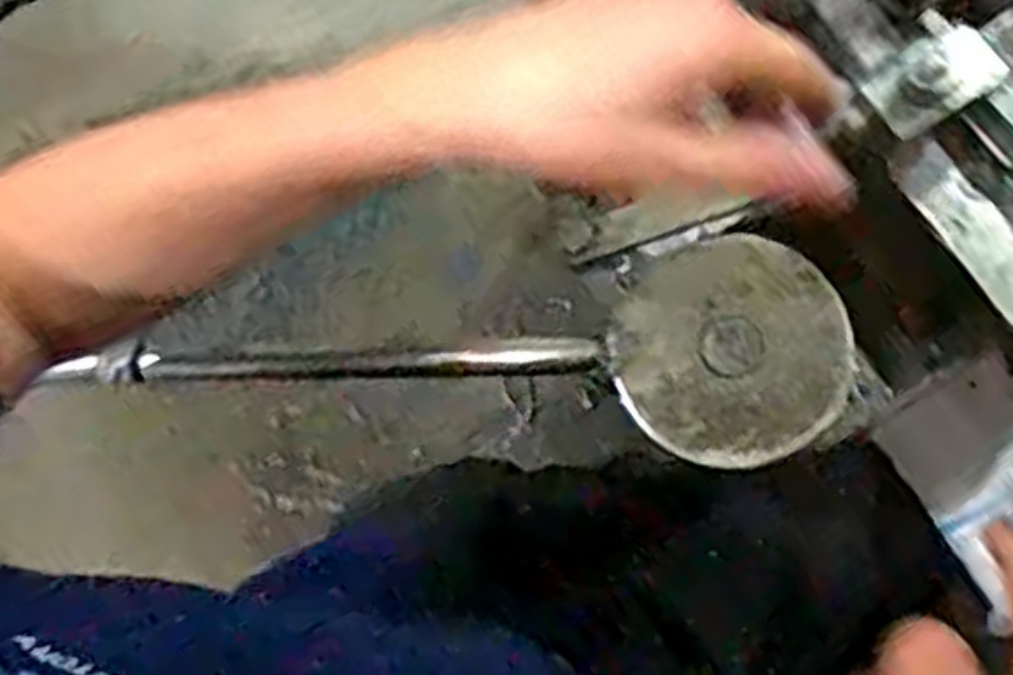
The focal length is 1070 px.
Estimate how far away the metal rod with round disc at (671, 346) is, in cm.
46.9
